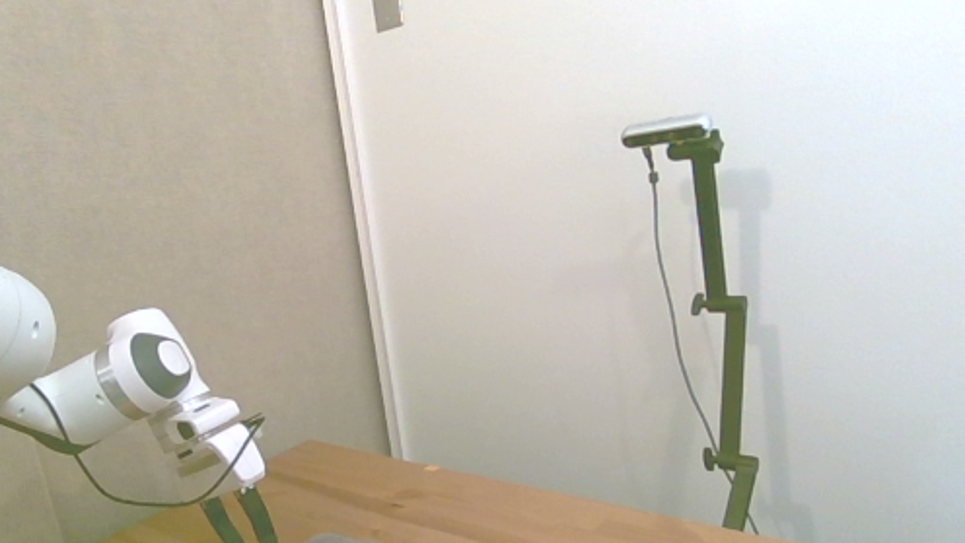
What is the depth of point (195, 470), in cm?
99.6
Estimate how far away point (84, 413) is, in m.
0.863
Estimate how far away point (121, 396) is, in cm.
85.9
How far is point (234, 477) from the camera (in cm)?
92.5
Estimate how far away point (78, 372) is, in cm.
86.8
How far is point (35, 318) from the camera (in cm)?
66.5
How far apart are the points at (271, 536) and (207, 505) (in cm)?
11.7
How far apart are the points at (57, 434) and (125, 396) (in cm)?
9.0
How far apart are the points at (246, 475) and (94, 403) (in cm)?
18.8
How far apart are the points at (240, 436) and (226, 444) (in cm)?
2.0
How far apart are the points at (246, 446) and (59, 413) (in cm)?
20.9
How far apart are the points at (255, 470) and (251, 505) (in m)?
0.057
